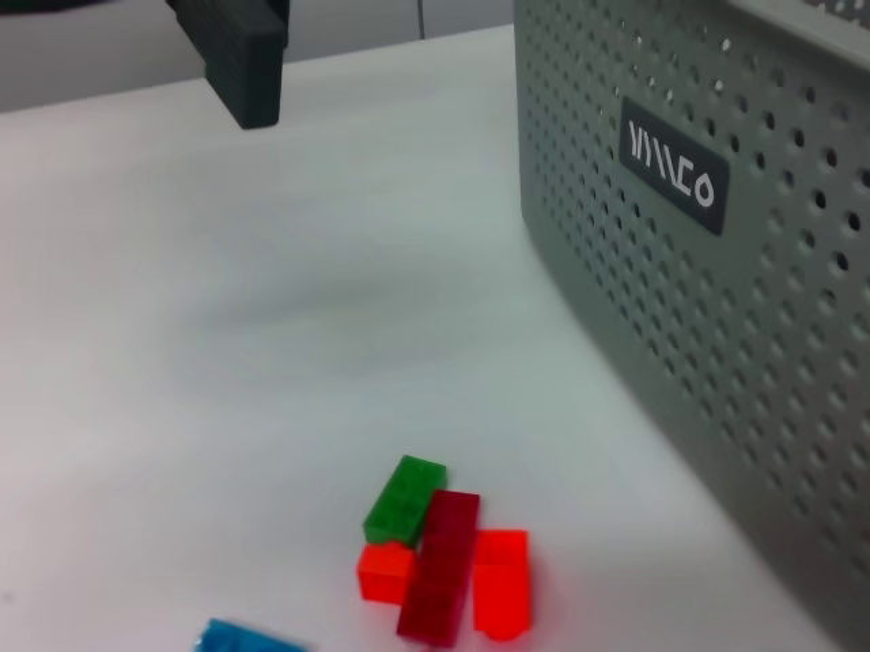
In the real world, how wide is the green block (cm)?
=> 1.6 cm.
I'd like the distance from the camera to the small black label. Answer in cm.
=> 22.6 cm.
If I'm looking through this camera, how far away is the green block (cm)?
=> 26.4 cm.
